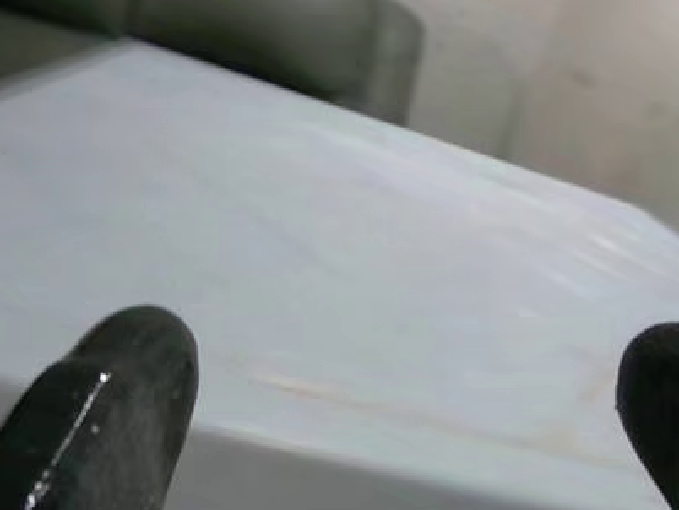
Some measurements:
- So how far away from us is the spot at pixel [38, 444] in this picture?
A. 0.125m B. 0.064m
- B.
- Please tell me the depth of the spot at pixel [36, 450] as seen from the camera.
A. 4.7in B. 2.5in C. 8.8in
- B.
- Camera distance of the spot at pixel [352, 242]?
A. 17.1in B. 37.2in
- A.
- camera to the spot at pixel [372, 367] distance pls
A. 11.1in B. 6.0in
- A.
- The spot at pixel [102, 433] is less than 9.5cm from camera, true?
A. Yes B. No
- A.
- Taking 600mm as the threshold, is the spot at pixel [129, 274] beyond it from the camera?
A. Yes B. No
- B.
